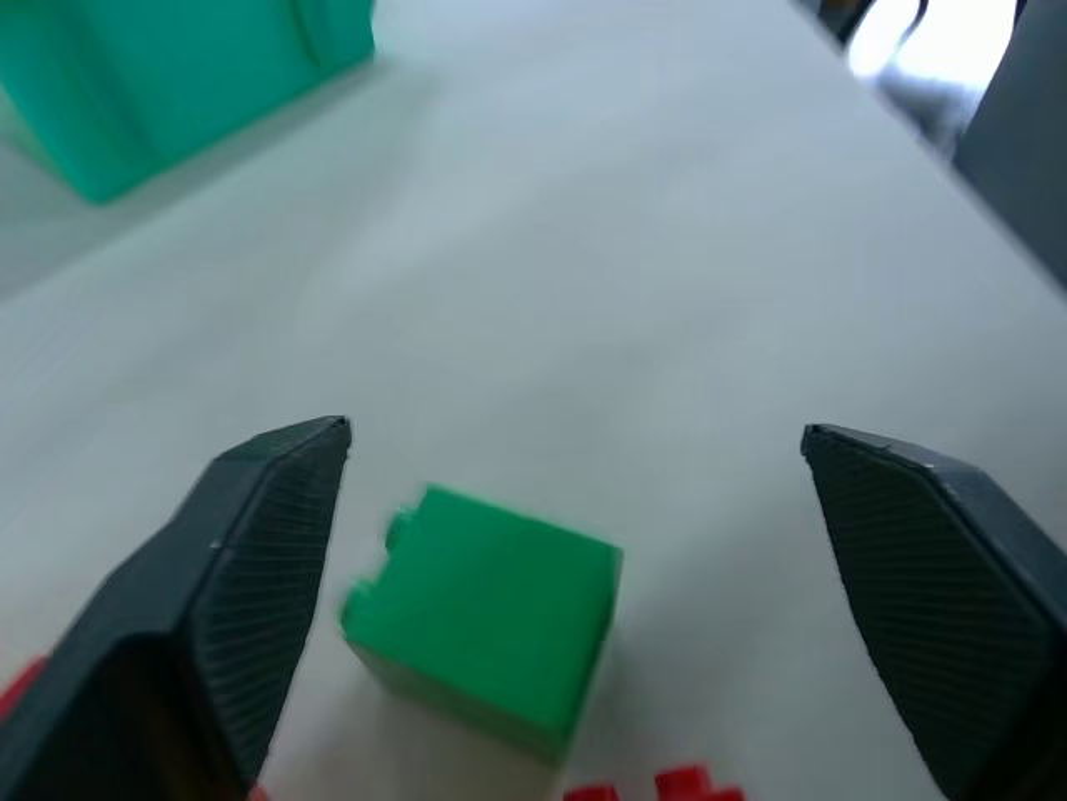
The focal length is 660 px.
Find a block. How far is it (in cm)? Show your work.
Position in the image: (484, 618)
Opposite edges: (371, 579), (598, 659)
Size in the image = √((598 − 371)² + (659 − 579)²) = 241 px
Real size ≈ 4.0 cm
Distance from the camera = focal length × real size / size in the image = 660 × 4.0 / 241 = 11.0 cm
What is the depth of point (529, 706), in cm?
9.8
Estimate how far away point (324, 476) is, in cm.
9.0
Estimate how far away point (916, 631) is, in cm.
7.4
